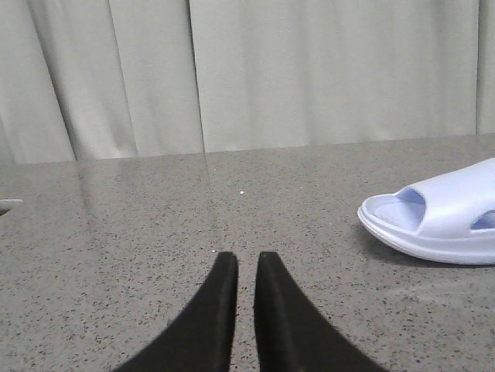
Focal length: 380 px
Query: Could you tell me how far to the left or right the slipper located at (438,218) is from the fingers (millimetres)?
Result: About 144mm right.
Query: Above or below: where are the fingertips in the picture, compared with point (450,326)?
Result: The fingertips appear above point (450,326) in the picture.
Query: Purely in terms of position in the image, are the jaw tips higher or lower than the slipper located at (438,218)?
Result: In the image, the jaw tips appear lower than the slipper located at (438,218).
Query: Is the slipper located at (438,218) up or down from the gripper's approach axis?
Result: Go down.
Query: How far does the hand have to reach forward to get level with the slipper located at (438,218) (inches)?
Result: Around 6.1in forward.
